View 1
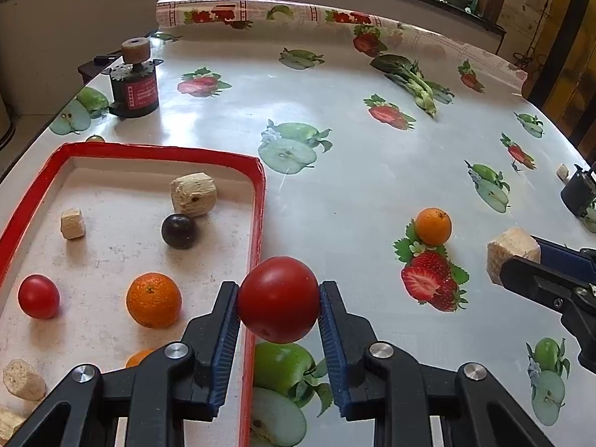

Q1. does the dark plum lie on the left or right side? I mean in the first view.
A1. left

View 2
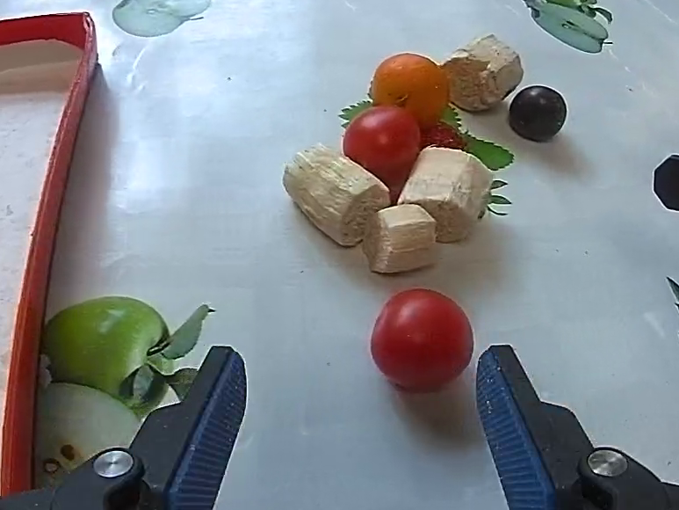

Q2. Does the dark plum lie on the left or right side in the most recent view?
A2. right

